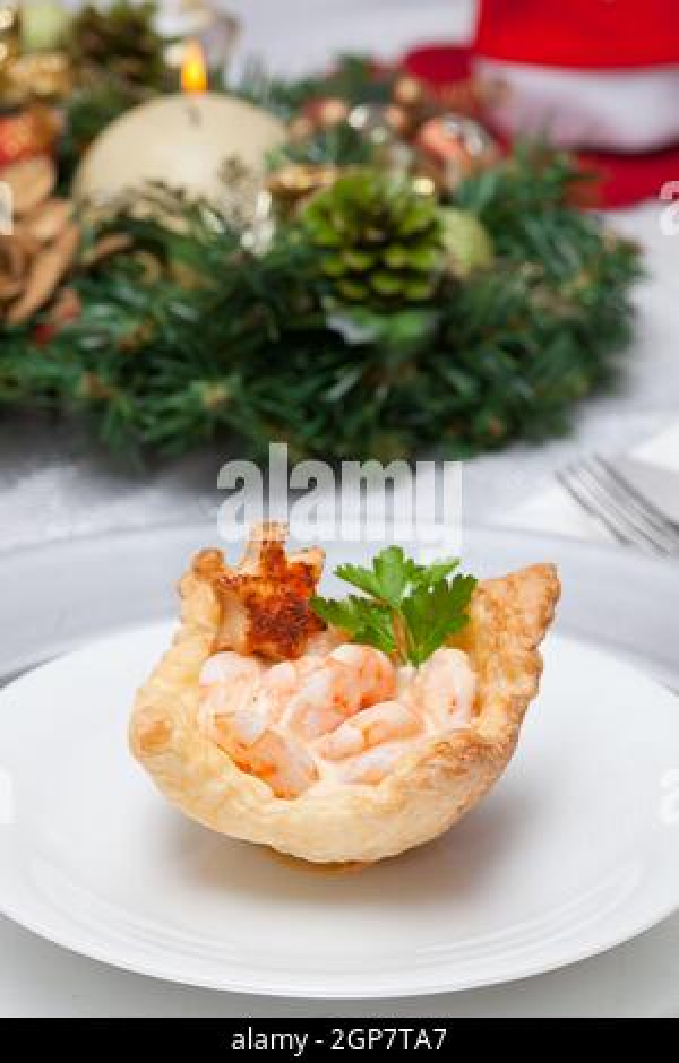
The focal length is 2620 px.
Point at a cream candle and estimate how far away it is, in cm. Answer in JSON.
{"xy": [177, 141], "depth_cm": 105.3}
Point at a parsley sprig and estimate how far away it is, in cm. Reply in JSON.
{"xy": [401, 605], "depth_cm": 62.8}
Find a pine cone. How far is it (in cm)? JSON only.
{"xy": [376, 240], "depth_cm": 94.5}
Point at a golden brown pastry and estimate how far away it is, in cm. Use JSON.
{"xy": [333, 711], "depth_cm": 60.8}
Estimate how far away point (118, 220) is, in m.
1.01
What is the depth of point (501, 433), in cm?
98.1
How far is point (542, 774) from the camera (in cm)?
63.3
